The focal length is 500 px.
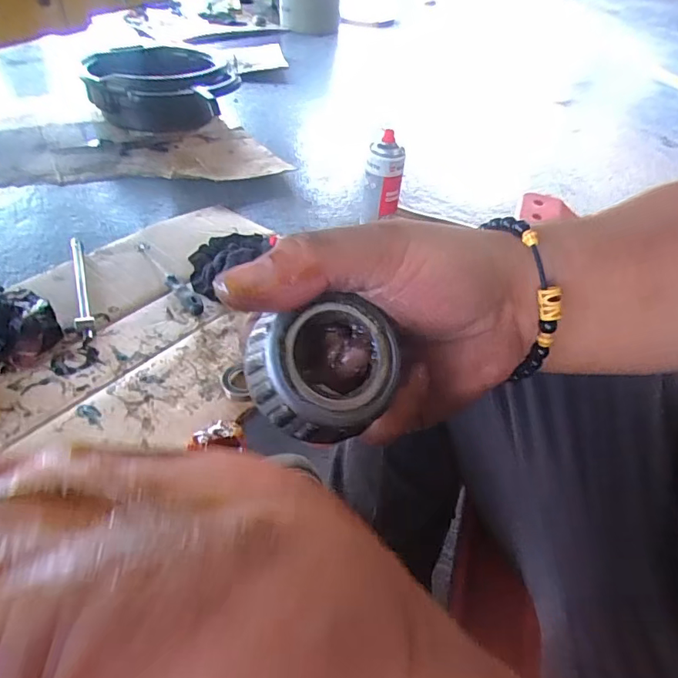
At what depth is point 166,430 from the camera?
0.625m

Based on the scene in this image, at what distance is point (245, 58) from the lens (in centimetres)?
198.7

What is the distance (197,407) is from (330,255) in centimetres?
54.1

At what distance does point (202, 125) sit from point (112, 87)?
224 mm

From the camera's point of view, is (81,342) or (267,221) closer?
(81,342)

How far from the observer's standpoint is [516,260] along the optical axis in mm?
209

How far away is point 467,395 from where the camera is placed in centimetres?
20.6

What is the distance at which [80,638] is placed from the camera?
7.0 centimetres

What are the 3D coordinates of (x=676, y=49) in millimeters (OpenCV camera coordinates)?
(1458, -1251, 2168)

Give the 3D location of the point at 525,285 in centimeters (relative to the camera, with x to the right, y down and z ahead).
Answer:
(7.9, -2.3, 21.1)

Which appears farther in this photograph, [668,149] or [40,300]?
[668,149]

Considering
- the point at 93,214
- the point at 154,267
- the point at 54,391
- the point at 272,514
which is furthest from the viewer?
the point at 93,214

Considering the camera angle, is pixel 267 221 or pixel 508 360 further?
pixel 267 221

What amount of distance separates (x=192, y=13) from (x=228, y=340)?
2.214 m

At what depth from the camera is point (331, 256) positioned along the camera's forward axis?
16.2 cm

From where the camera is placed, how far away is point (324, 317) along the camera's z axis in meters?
0.173

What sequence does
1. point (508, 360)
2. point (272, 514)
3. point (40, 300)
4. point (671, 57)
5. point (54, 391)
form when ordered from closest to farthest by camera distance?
1. point (272, 514)
2. point (508, 360)
3. point (54, 391)
4. point (40, 300)
5. point (671, 57)

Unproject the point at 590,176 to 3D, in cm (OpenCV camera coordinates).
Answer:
(63.2, -41.0, 126.0)

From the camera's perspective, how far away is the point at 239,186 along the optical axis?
1083 millimetres

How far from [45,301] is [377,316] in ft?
2.426

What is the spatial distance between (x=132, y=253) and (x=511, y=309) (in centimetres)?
82.4

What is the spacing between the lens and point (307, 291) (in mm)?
160

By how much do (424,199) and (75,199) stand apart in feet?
2.475
